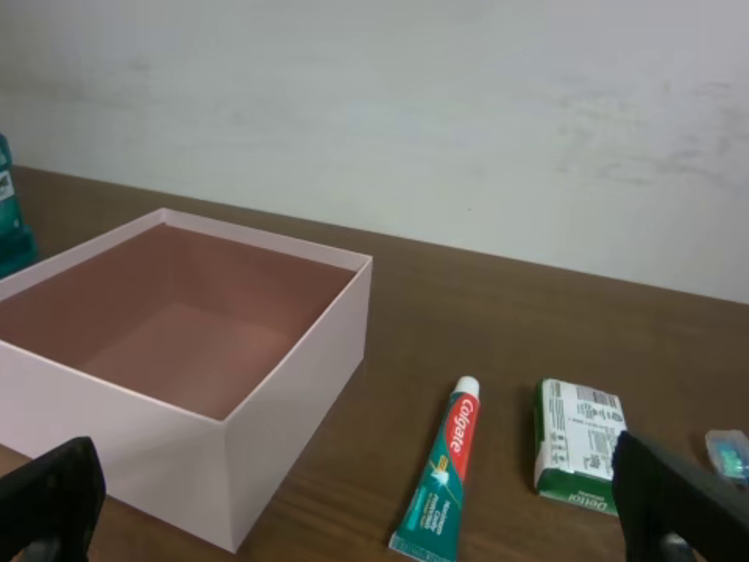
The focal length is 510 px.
Quick sanity check: is the toothpaste tube at [423, 539] closer than 0.4 metres to the end effector tips?
Yes.
